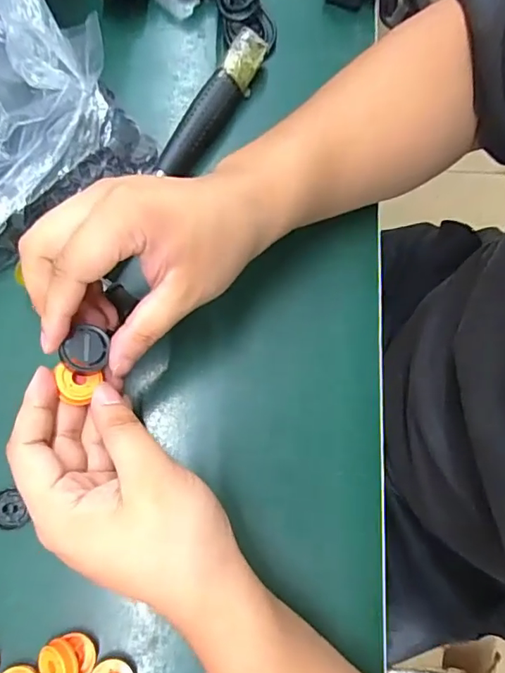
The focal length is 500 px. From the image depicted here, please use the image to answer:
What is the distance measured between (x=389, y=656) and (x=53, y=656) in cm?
33.1

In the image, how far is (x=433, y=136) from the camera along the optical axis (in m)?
0.35

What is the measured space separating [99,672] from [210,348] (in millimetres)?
209

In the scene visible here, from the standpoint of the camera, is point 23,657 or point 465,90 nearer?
point 23,657

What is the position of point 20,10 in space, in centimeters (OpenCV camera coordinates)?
(-14.7, -20.4, 32.8)

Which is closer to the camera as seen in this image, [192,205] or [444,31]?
[192,205]

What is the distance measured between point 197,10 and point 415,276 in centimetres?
29.8

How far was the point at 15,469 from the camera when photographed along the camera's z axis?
0.713 ft

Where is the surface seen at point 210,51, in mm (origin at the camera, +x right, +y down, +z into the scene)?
(-34, -221, 417)

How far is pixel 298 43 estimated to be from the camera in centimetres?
42.6

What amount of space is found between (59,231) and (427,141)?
0.792 ft

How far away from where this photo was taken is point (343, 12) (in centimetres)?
43.5

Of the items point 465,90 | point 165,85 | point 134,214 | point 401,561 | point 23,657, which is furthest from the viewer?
point 401,561

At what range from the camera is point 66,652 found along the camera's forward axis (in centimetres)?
26.4

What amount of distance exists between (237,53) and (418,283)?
0.26 meters

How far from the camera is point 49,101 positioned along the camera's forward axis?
0.33m

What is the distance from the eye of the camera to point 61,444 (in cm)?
24.2

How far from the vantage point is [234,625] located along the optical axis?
0.21m

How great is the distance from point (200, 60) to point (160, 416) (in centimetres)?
28.0

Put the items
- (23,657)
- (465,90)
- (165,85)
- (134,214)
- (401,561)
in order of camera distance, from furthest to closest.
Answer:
(401,561) > (165,85) > (465,90) > (23,657) > (134,214)

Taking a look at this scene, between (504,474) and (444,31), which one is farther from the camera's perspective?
(444,31)

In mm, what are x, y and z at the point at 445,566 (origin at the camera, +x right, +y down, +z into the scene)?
(170, 205, 442)

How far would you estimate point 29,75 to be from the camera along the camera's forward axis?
1.071 ft
